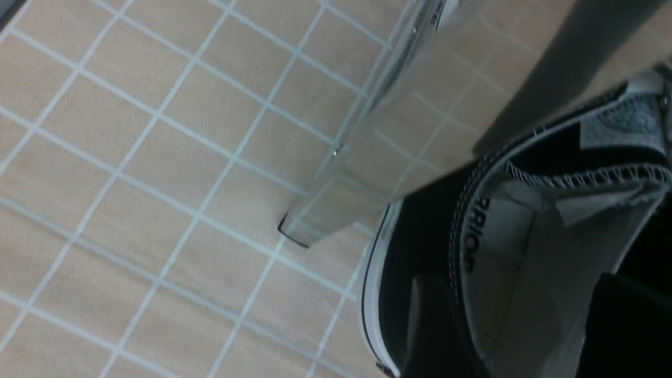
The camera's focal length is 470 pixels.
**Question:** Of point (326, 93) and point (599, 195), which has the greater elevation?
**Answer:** Point (599, 195).

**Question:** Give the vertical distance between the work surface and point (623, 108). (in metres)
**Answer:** Approximately 0.150 m.

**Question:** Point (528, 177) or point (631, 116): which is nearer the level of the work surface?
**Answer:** Point (528, 177).

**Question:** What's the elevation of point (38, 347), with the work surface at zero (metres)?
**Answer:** Approximately 0.000 m.

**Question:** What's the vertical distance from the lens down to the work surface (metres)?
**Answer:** Approximately 0.275 m.

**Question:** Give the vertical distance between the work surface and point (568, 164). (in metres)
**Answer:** Approximately 0.135 m.

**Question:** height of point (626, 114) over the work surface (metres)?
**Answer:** Approximately 0.150 m.

